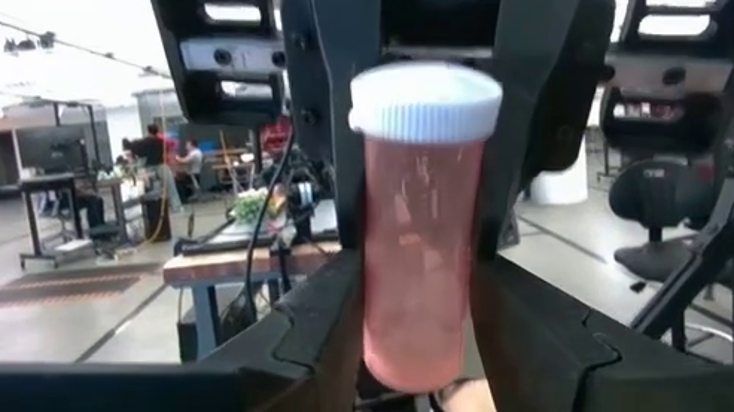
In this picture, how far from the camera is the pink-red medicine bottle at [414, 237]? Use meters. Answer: About 0.09 m.
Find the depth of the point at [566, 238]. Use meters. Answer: About 4.06 m.
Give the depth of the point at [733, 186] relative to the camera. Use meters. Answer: About 0.41 m.
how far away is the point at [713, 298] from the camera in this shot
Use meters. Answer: About 2.50 m.
